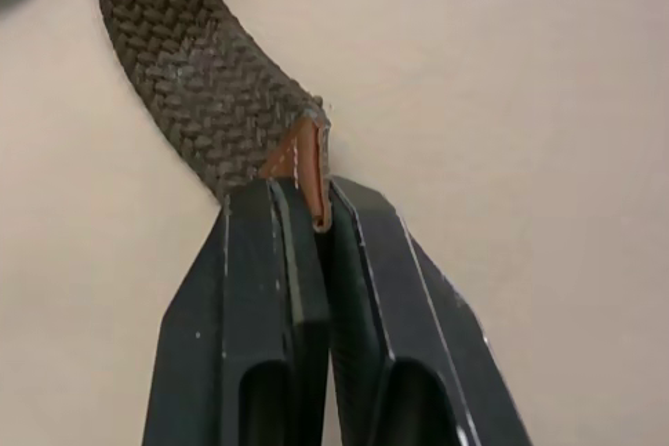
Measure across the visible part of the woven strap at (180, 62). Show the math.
Real span ≈ 3.4 cm
Opposite edges: (136, 92), (239, 24)
Span in the image = √((239 − 136)² + (92 − 24)²) = 123 px
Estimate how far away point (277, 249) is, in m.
0.07
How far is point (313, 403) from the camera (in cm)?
6.5
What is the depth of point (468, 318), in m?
0.06
